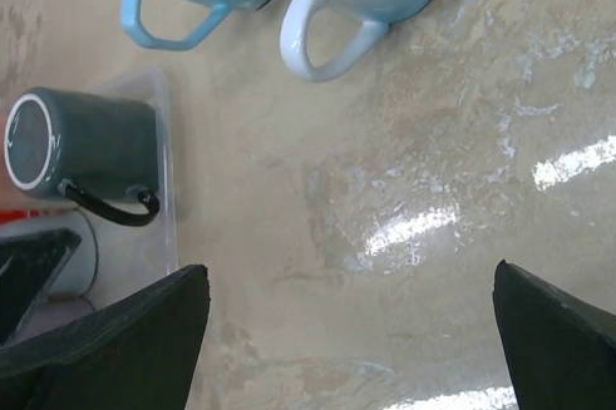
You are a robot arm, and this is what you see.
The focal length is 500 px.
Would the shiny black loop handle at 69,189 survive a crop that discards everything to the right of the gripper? Yes.
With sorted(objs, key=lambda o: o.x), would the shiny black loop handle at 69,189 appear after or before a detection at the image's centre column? Before.
